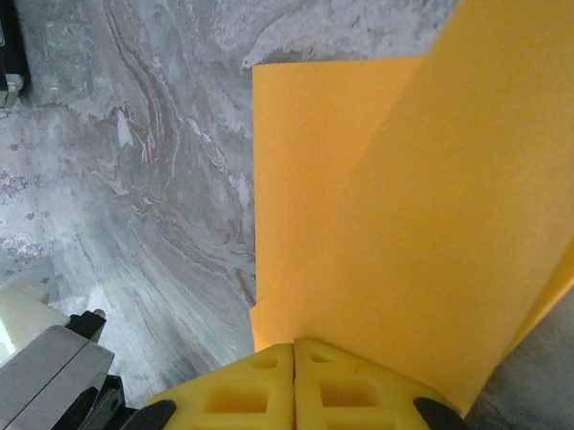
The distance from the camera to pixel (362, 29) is 64mm.
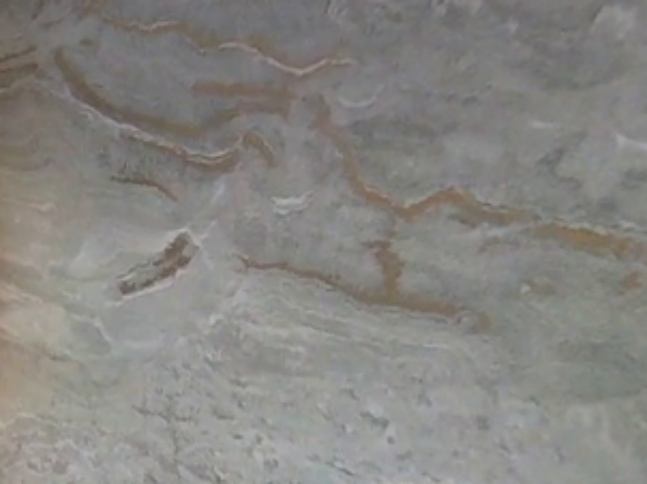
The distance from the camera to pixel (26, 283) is 189mm.
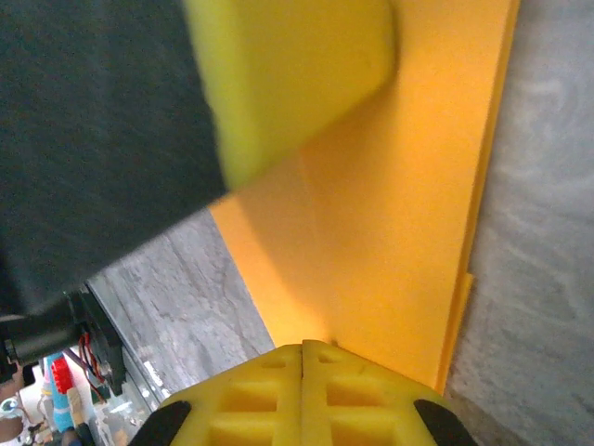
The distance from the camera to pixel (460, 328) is 68mm.
